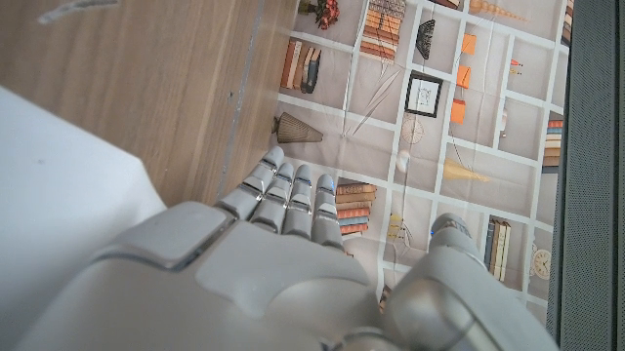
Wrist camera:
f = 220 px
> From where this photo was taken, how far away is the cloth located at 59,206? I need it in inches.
2.6 inches
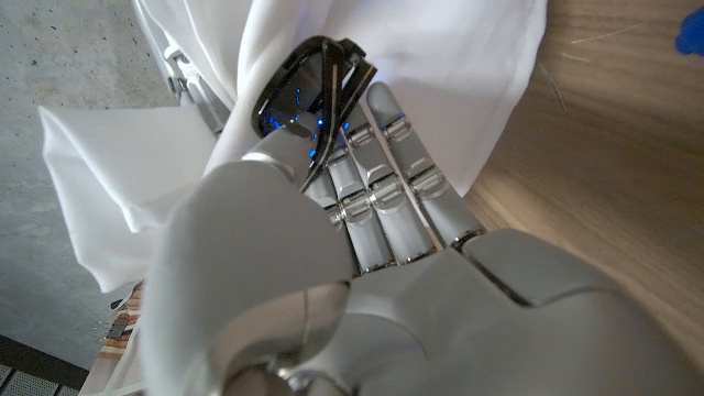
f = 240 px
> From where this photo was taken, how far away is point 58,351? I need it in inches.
41.0 inches
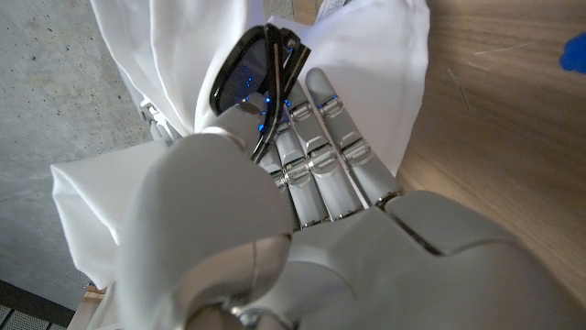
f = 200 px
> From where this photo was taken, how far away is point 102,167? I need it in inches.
4.8 inches
